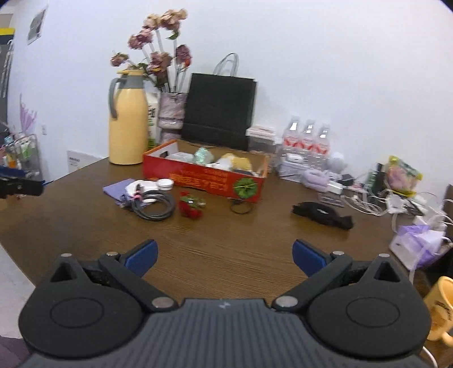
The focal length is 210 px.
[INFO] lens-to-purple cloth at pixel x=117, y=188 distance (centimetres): 47.3
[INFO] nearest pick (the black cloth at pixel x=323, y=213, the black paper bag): black cloth
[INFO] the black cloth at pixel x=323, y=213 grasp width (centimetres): 4.7
